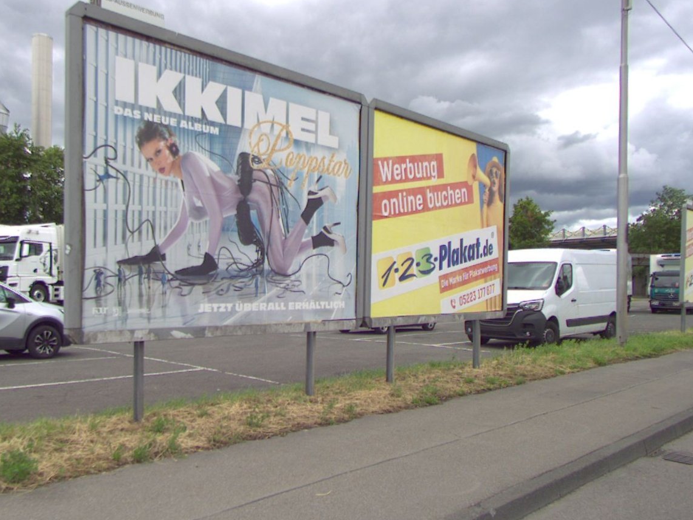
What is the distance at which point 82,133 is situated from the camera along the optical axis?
187 inches

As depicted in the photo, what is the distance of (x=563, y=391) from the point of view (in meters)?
8.50

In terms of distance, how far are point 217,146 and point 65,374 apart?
498 cm

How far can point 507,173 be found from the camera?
1054 centimetres

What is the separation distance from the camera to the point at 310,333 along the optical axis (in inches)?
276

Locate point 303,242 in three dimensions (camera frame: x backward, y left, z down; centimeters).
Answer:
(-682, 49, -19)

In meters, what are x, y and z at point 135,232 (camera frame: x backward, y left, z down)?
(-5.19, 1.88, -0.24)

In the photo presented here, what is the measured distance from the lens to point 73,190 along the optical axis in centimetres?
470

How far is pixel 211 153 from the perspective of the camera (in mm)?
5859

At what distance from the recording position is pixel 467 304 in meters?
9.58

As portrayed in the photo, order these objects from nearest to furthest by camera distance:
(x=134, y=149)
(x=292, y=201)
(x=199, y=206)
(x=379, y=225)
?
(x=134, y=149) < (x=199, y=206) < (x=292, y=201) < (x=379, y=225)

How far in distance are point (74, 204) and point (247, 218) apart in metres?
1.91

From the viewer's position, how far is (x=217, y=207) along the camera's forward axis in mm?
5894

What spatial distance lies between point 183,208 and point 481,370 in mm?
5605

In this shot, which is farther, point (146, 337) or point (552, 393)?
point (552, 393)

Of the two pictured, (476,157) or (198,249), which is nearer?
(198,249)

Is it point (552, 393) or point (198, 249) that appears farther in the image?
point (552, 393)

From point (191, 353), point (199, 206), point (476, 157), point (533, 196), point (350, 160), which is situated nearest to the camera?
point (199, 206)

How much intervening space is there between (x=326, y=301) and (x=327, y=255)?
0.52 meters

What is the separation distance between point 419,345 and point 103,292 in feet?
35.4

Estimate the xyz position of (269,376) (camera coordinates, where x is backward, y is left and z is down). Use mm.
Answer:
(-9337, 1203, 1760)

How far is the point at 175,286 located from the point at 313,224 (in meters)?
1.95

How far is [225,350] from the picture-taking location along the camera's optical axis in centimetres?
1281
